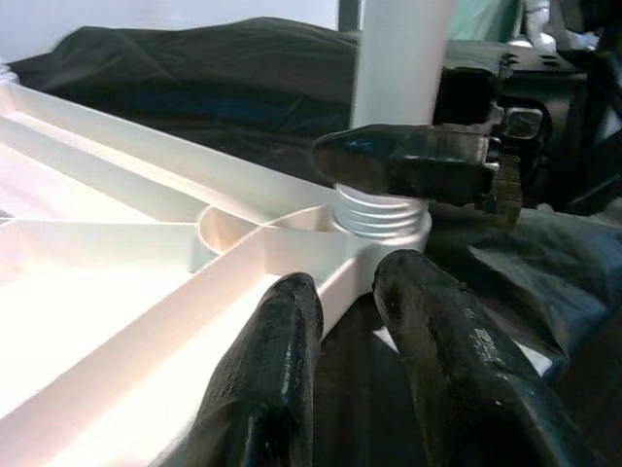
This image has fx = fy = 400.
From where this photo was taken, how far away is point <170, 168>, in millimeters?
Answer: 263mm.
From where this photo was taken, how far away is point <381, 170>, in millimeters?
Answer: 150mm.
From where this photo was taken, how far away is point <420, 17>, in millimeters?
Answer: 147mm.
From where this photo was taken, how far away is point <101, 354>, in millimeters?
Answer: 131mm.
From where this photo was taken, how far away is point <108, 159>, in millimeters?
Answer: 275mm.
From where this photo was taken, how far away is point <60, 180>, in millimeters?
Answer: 293mm.
